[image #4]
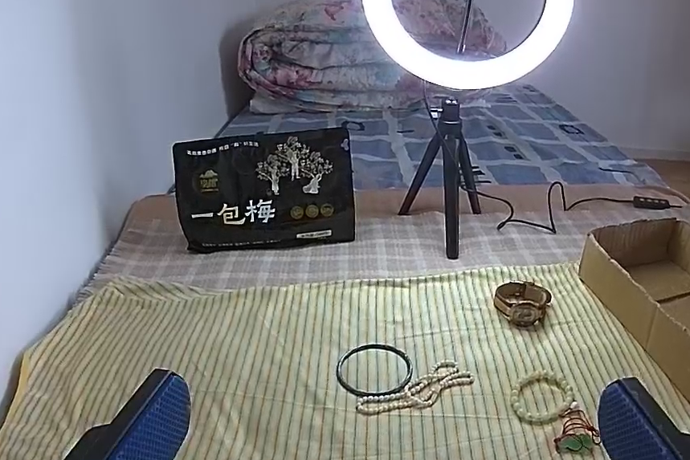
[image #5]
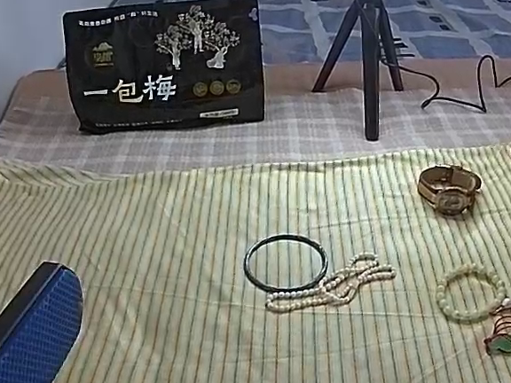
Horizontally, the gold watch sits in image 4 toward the right.
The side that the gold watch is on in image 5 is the right.
